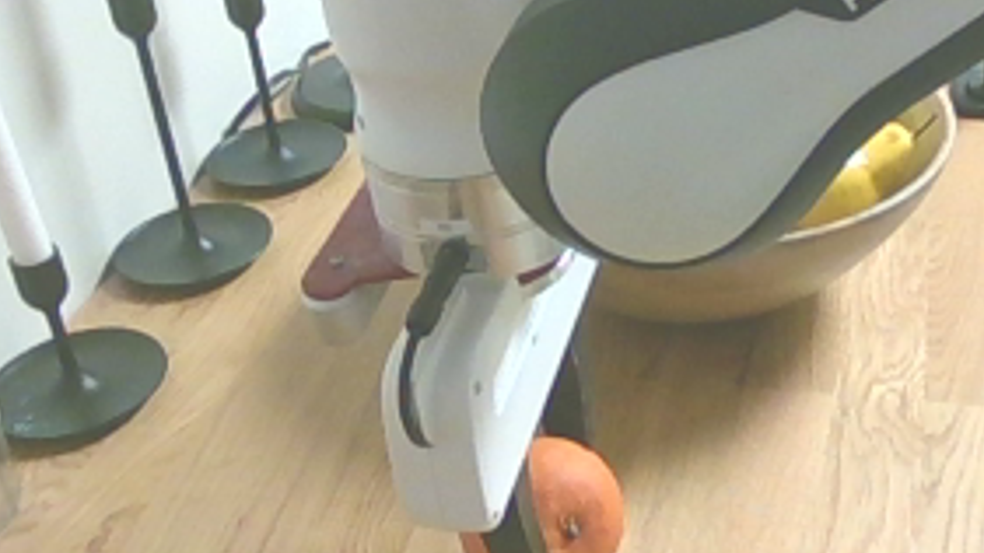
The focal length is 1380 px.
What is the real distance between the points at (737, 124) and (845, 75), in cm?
3.1
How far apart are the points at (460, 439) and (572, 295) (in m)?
0.13
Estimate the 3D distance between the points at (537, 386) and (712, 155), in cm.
21.2
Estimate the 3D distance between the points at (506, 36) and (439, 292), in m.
0.09
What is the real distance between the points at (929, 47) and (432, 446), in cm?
23.1
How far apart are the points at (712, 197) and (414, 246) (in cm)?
17.0
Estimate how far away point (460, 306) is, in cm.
50.3
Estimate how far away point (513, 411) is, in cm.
52.5
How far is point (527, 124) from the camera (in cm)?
38.4
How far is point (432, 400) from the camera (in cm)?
48.0
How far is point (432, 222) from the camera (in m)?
0.50
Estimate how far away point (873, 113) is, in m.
0.37
